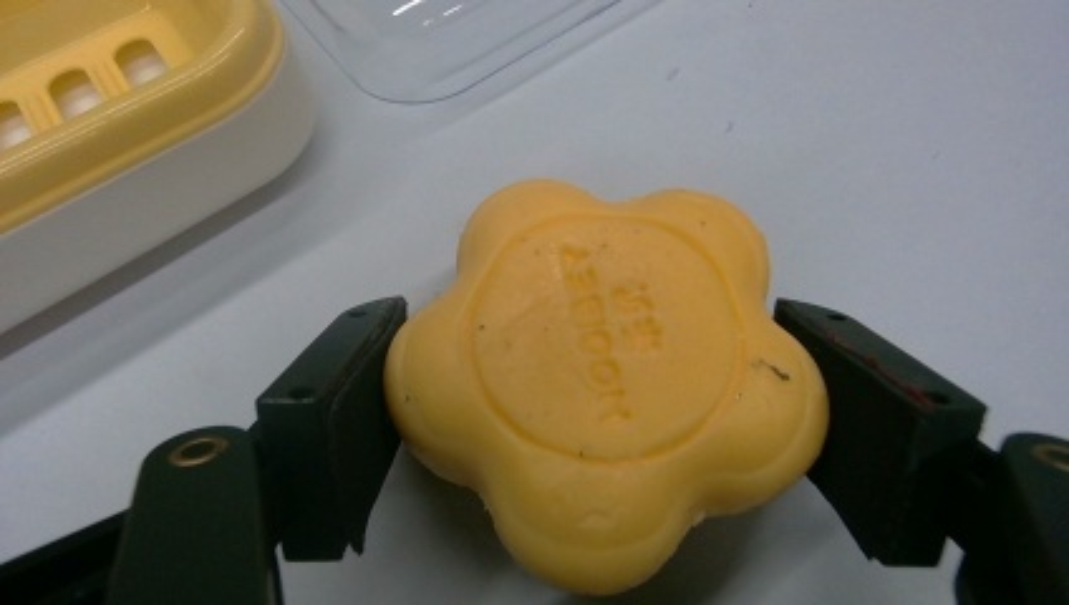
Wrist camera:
**Question:** The flower-shaped yellow soap at (606, 391) won't move. To reach it, does the yellow soap dish at (157, 107) go up or down in the image?
**Answer:** down

**Question:** Keeping the camera still, which direction would the yellow soap dish at (157, 107) have to move to be centred left-to-right in the image? Answer left or right.
**Answer:** right

**Question:** is the flower-shaped yellow soap at (606, 391) narrow enough for a gripper opening of 2cm? (yes/no)
**Answer:** No.

**Question:** The flower-shaped yellow soap at (606, 391) is the destination. Which way should the yellow soap dish at (157, 107) be pushed: left or right?
**Answer:** right

